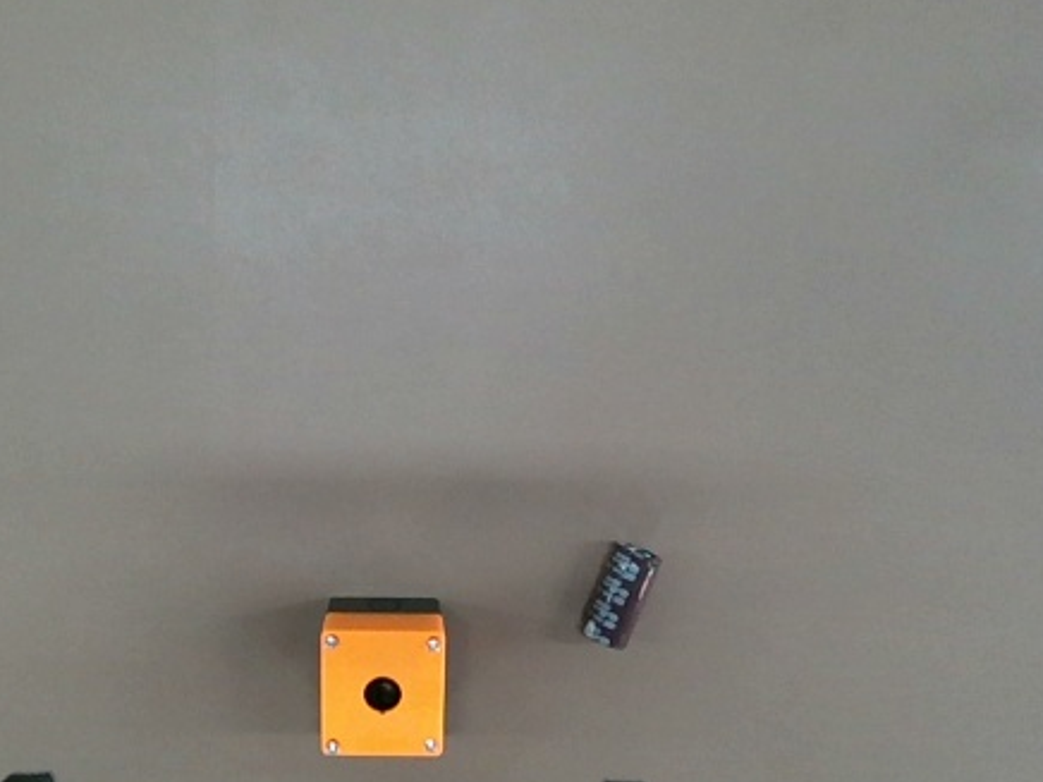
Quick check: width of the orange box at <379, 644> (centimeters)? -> 7.1 cm
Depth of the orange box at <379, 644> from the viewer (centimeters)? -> 53.6 cm
